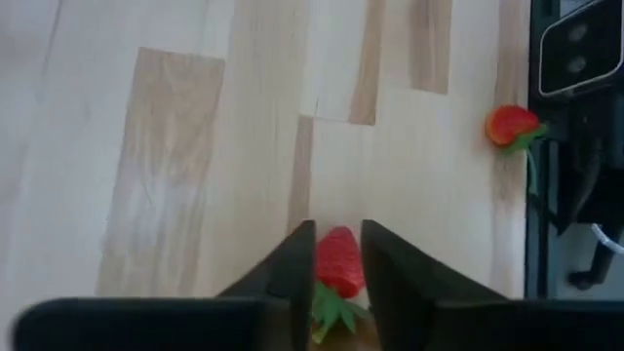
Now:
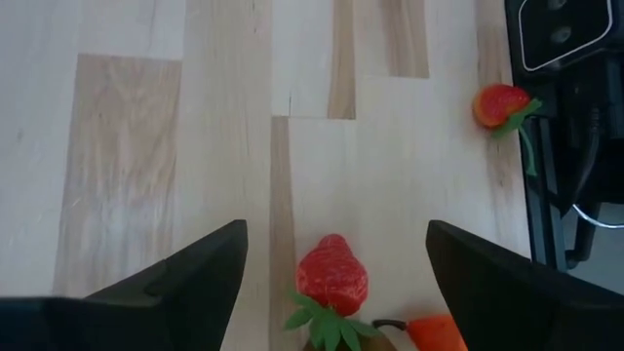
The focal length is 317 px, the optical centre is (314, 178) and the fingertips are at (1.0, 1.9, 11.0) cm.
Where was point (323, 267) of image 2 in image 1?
[331, 254]
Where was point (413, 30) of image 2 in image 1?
[438, 48]
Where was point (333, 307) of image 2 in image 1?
[336, 289]
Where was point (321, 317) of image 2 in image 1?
[325, 296]
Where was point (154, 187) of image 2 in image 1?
[191, 171]
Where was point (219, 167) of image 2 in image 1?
[249, 158]
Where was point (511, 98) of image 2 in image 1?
[521, 121]
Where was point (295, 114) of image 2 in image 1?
[320, 116]
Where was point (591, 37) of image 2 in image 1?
[602, 72]
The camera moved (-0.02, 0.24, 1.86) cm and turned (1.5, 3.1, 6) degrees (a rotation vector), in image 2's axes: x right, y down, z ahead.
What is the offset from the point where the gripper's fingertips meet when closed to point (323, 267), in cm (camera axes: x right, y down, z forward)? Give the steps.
In image 1: (331, 254)
Lens distortion: small
Without the rotation = (331, 254) rotated by (-1.5, -3.1, -6) degrees = (322, 261)
Disparity in y = 261 - 267 = -6 px, too small to triangulate
Depth by eye ≈ 12.6 cm
Right of the camera = (x - centre x) × depth / focal length = (323 - 314) × 12.6 / 317 = 0.4 cm
Down from the camera = (y - centre y) × depth / focal length = (267 - 178) × 12.6 / 317 = 3.5 cm
From the fingertips = (right, down, depth) - fingertips = (0.4, 3.5, 12.6) - (1.0, 1.9, 11.0) = (-0.6, 1.6, 1.6) cm
Between the fingers? no
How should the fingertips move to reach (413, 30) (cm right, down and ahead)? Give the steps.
In image 1: (438, 48)
Lens distortion: small
Without the rotation = (438, 48) rotated by (-1.5, -3.1, -6) degrees = (404, 49)
Disparity in y = 49 - 30 = 19 px
Pixels from centre = 49 - 178 = -129 px
Depth = (focal length × move down - pixels from centre × move ahead) / disparity = (317 × 0.24 - (-129) × 1.86) / 19 = (76.08 - (-239.94)) / 19 = 316.02 / 19 = 16.6 cm
Right of the camera = (x - centre x) × depth / focal length = (413 - 314) × 16.6 / 317 = 5.2 cm
Down from the camera = (y - centre y) × depth / focal length = (30 - 178) × 16.6 / 317 = -7.8 cm
From the fingertips = (right, down, depth) - fingertips = (5.2, -7.8, 16.6) - (1.0, 1.9, 11.0) = (4.2, -9.7, 5.6) cm
Between the fingers? no
